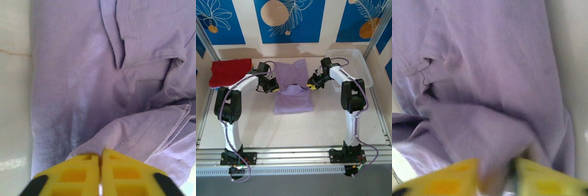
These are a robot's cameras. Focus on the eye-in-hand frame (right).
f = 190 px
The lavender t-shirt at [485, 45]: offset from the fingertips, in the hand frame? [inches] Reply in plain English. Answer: To get to the lavender t-shirt at [485, 45]: 0.3 inches left, 1.9 inches up and 2.1 inches forward.
